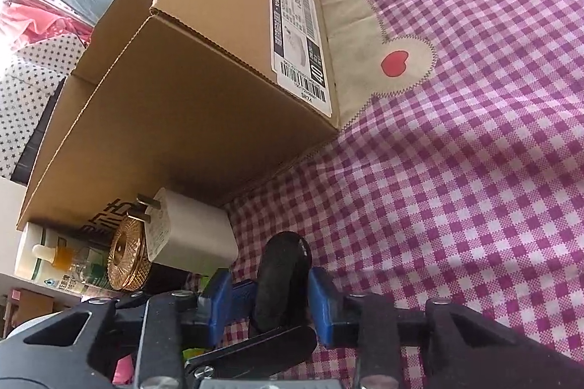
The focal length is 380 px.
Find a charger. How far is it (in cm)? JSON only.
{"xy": [190, 235], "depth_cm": 19.0}
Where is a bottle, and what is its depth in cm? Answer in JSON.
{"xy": [84, 262], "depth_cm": 26.0}
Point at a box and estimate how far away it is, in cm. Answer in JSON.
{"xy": [176, 99], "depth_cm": 15.5}
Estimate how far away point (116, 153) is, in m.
0.190
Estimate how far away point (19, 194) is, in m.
0.905
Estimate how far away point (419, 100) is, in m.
0.152
